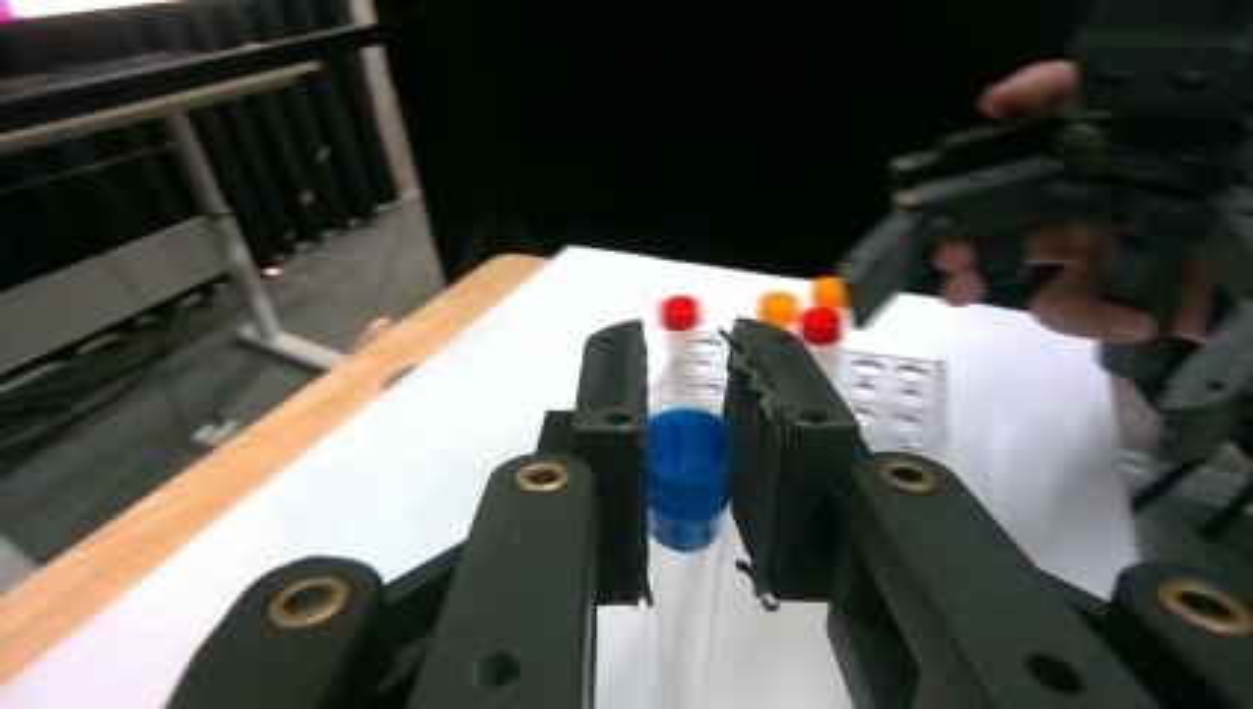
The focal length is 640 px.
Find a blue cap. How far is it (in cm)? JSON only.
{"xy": [690, 435], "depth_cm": 9.3}
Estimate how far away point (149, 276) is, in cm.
152.5
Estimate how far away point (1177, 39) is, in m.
0.180
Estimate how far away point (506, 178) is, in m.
1.556
